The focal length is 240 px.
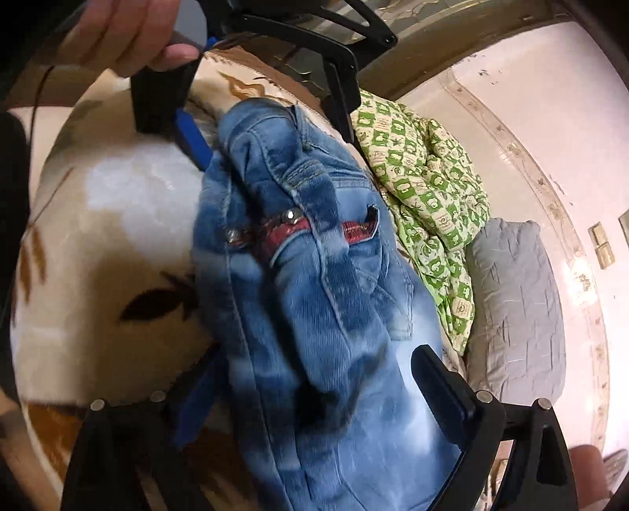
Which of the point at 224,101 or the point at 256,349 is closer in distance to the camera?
the point at 256,349

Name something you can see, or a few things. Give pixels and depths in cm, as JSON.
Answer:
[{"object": "crumpled green-and-cream patterned quilt", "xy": [428, 204], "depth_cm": 42.5}, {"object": "grey pillow", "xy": [515, 310], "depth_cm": 41.2}]

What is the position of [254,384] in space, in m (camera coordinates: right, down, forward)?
(-0.029, 0.049, 0.101)

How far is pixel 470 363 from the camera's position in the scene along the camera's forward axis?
0.45 metres

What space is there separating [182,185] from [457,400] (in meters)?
0.18

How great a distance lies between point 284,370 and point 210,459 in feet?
0.20

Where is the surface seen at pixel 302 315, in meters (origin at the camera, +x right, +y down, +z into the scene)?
(-0.007, 0.017, 0.104)

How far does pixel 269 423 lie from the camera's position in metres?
0.10

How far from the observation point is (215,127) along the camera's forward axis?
17.4 centimetres

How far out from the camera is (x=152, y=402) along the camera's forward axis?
61 mm

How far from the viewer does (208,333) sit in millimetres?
112

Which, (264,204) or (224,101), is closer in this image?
(264,204)

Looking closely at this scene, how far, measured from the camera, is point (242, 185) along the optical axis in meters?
0.13

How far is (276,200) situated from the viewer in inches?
4.59

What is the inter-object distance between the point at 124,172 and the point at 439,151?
2.234 feet

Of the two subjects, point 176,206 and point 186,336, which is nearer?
point 186,336

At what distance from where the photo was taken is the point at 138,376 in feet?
0.25

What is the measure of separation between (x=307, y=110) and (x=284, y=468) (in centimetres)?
52.3
